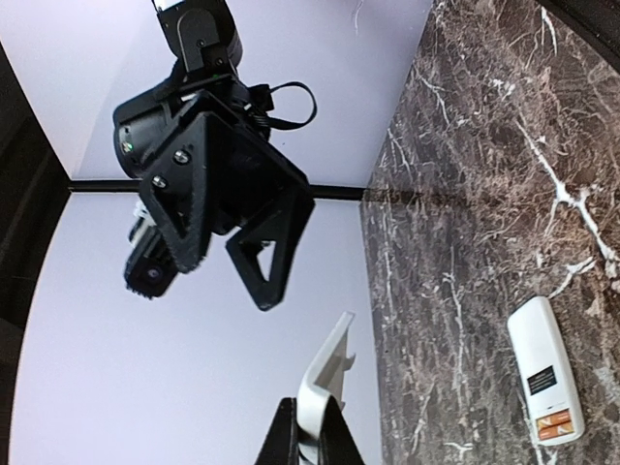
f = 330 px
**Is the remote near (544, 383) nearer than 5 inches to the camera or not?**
nope

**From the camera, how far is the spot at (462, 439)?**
about 33.7 centimeters

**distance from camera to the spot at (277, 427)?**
about 7.3 centimeters

